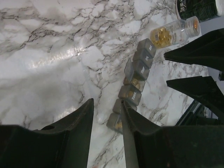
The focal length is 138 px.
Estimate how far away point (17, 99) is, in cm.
15.7
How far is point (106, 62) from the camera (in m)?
0.24
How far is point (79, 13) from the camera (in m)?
0.21
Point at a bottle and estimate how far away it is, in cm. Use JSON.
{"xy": [171, 33], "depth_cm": 29.5}
